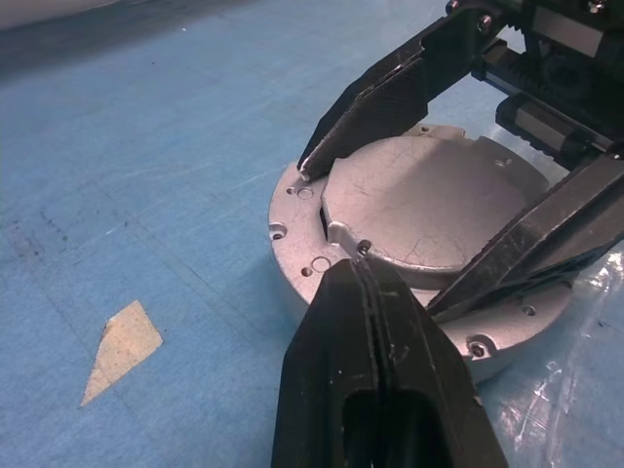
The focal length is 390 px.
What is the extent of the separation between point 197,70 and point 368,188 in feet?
0.775

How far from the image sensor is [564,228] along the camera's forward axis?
82 millimetres

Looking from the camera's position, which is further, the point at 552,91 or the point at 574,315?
the point at 574,315

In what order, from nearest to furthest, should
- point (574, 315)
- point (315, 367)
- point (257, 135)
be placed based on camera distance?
point (315, 367) → point (574, 315) → point (257, 135)

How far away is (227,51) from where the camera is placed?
1.047ft

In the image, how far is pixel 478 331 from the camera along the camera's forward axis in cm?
9.5

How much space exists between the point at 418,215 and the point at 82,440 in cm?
12.0

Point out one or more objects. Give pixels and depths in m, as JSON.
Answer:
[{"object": "motor housing", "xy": [292, 211], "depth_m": 0.120}]

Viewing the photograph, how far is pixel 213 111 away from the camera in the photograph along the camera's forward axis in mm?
247

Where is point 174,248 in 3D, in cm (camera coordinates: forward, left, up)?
(16.5, 5.9, -0.5)

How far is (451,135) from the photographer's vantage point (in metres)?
0.133

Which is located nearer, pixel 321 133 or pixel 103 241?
pixel 321 133

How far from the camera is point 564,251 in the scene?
82 mm

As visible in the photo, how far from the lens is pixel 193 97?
0.861 ft

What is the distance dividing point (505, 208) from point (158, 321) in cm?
12.3

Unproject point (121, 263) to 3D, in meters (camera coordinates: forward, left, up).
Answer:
(0.160, 0.080, -0.011)

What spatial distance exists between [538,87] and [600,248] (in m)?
0.063

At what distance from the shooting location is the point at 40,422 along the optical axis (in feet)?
0.386
